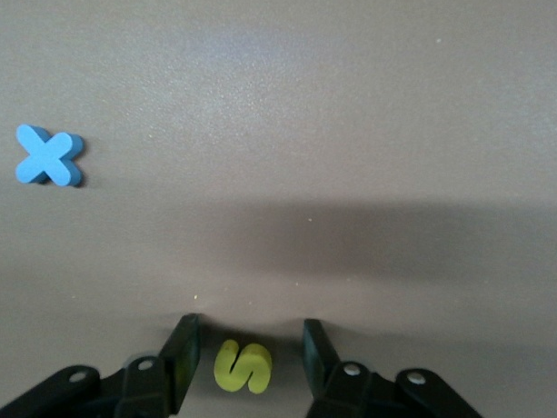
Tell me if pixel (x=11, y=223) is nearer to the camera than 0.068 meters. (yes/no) no
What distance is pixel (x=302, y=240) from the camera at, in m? Maybe 0.148 meters.
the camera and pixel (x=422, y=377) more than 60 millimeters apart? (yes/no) yes
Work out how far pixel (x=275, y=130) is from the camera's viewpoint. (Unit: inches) About 5.6 inches from the camera.
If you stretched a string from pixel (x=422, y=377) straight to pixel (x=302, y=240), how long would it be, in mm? It's about 65 millimeters.
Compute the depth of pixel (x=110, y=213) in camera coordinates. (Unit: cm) I'd say 15.3 centimeters.
